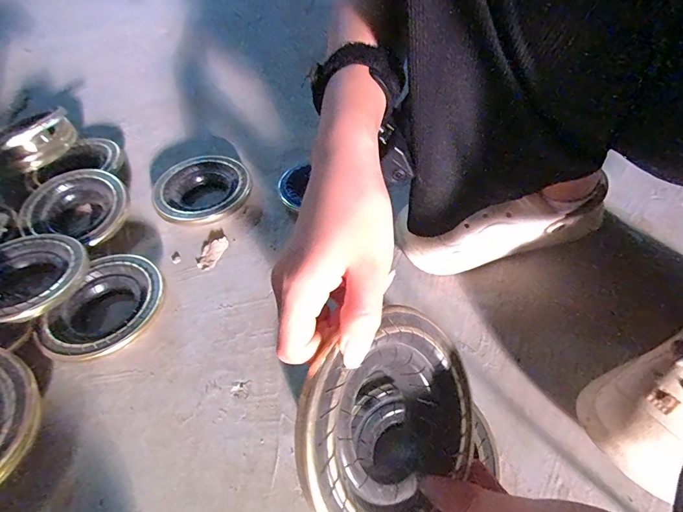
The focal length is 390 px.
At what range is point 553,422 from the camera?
335mm

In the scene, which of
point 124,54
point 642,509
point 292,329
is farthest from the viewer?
point 124,54

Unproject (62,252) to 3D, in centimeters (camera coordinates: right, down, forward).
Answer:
(-31.6, -0.4, 43.9)

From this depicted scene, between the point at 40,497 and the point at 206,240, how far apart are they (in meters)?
0.28

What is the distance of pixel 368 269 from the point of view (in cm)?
19.3

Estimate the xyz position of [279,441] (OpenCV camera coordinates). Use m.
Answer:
(-0.054, 0.160, 0.337)

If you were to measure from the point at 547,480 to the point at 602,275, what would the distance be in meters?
0.24

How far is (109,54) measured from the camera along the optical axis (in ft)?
2.81

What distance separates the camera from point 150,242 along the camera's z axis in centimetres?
48.8

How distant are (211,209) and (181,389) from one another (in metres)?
0.22

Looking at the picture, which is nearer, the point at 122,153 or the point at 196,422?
the point at 196,422

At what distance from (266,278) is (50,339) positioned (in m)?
0.21

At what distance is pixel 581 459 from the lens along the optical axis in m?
0.32

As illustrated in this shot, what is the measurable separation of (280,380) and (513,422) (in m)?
0.21

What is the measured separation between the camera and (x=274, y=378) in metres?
0.37

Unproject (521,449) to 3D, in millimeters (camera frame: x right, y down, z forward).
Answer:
(151, 161, 324)

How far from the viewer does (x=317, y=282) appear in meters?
0.19

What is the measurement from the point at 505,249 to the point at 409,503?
0.30 m

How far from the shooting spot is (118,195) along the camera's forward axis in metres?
0.49

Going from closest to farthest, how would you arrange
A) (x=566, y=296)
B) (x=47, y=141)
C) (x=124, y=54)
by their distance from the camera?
(x=566, y=296)
(x=47, y=141)
(x=124, y=54)

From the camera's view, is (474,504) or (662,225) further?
(662,225)

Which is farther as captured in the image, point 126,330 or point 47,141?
point 47,141

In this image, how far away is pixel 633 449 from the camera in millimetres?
281
